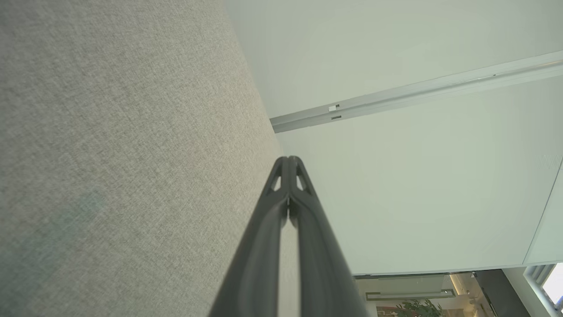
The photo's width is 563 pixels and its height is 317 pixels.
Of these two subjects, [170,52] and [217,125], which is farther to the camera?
[217,125]

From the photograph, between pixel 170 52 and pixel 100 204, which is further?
pixel 170 52

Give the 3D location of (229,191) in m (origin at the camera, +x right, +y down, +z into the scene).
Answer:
(-0.056, 0.042, 0.232)

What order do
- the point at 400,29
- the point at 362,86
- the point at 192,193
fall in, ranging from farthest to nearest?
the point at 362,86, the point at 400,29, the point at 192,193

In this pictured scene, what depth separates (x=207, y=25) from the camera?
10.08 inches

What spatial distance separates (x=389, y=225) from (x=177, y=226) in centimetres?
95.7

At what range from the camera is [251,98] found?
0.345m

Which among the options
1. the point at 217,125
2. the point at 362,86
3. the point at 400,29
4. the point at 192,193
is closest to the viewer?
the point at 192,193

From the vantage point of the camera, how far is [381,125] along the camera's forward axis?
69.0 cm

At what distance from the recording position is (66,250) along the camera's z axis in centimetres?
10.0

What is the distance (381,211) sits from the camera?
89.7cm

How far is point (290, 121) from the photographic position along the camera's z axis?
756mm

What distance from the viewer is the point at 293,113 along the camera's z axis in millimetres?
739

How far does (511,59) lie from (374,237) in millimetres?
785

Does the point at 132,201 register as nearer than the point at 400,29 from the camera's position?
Yes

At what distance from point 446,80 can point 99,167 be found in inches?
29.18

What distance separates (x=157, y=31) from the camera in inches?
6.88

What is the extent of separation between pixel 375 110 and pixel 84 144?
0.692 meters

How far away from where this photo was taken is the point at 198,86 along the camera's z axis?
8.49 inches

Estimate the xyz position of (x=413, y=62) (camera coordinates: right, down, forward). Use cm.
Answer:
(35.2, -24.2, 56.5)

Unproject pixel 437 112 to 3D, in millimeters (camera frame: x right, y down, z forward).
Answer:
(460, -121, 625)

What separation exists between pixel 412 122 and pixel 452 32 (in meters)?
0.251

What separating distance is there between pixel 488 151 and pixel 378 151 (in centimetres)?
33.1
